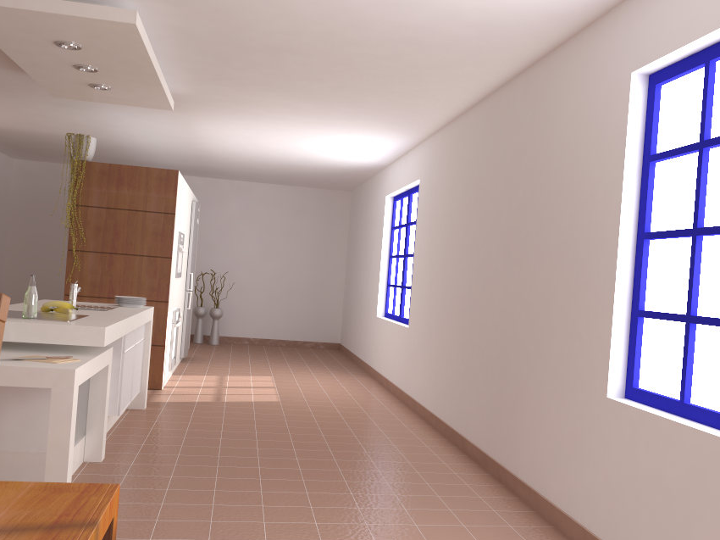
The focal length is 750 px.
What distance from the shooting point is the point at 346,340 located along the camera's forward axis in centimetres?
1125

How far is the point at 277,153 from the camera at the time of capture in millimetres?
8659

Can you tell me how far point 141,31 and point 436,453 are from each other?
321 cm

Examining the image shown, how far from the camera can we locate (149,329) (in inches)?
232

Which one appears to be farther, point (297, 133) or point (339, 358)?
point (339, 358)

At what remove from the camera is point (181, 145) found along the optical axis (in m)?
8.61

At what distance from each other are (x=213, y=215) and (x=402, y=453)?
7.30 metres

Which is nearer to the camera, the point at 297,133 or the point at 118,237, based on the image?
the point at 118,237

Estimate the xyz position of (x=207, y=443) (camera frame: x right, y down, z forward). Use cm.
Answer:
(-99, 113, 490)

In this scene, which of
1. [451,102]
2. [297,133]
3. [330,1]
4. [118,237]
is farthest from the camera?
[297,133]

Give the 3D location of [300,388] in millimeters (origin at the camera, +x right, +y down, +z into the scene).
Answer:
(-597, 1188, 7524)

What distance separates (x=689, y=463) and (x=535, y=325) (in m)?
1.54

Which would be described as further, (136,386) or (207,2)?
(136,386)

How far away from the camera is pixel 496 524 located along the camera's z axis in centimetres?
364

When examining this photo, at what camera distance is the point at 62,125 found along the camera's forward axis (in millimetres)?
7945

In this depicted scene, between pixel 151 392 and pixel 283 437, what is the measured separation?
1933 millimetres

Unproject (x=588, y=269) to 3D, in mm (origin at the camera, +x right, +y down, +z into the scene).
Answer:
(1086, -4, 3549)

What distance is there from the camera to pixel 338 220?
38.9ft

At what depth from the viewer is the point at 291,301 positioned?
38.5 feet

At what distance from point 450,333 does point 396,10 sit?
2.74 m

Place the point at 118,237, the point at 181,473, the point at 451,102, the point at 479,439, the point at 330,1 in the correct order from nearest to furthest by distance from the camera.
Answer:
the point at 330,1
the point at 181,473
the point at 479,439
the point at 451,102
the point at 118,237

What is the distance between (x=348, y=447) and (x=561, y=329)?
1.92 m

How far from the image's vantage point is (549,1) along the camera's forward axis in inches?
137
